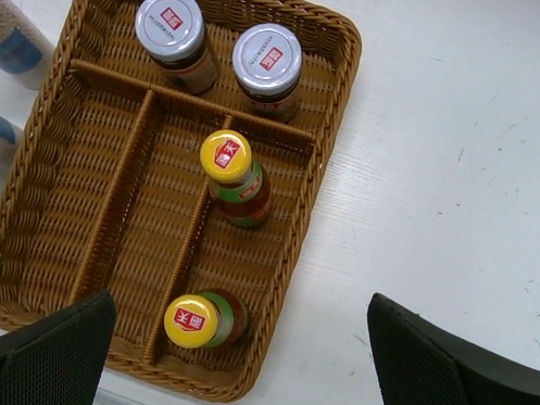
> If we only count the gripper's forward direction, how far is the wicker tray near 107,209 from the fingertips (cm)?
About 21.4 cm.
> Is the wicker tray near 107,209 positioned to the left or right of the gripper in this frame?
Left.
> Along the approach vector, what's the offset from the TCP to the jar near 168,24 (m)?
About 0.316 m.
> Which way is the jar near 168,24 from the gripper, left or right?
Left.
